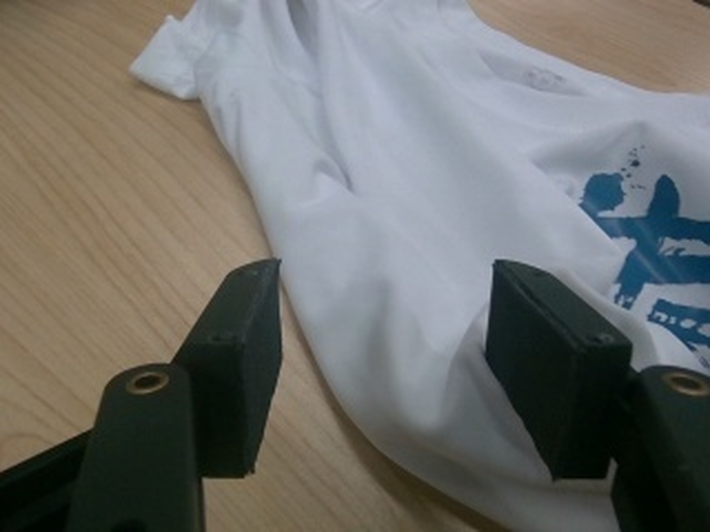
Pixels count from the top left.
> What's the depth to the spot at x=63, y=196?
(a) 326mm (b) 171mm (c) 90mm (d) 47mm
b
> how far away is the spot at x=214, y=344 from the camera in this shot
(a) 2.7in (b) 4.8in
a
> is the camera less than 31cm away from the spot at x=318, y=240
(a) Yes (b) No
a
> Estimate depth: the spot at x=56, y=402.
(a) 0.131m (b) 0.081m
a
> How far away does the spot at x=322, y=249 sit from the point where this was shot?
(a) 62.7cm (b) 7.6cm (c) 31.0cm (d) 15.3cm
d
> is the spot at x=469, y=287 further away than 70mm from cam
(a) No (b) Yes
b
